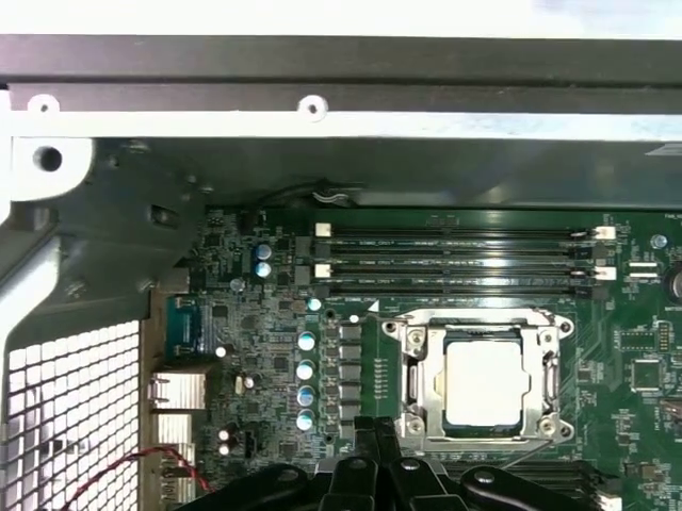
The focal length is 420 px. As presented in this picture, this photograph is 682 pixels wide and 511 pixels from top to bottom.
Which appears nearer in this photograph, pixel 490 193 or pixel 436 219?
pixel 490 193

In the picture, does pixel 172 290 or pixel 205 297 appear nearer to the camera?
pixel 172 290

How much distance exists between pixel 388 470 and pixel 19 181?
103 mm

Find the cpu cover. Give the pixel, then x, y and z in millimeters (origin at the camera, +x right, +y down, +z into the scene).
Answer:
[418,373], at (40, 58, 218)

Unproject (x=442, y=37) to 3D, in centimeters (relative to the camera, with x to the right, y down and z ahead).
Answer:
(1.9, -4.1, 7.6)

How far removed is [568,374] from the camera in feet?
0.739

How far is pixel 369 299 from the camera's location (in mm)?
224

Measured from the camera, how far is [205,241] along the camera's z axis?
225 mm

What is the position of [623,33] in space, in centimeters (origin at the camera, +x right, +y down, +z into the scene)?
(5.2, -4.2, 7.6)

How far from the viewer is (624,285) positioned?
22.7cm

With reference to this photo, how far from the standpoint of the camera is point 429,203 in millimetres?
218

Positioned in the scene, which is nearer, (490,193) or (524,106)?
(524,106)

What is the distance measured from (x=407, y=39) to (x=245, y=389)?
0.192 meters

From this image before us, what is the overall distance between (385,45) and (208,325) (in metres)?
0.182

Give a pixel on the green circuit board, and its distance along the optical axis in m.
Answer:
(639, 352), 0.226 m

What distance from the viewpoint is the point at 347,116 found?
78 millimetres

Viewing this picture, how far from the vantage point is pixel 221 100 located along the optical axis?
0.077 meters

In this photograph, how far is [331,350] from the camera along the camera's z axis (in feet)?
0.728

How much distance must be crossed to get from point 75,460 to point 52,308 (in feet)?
0.184
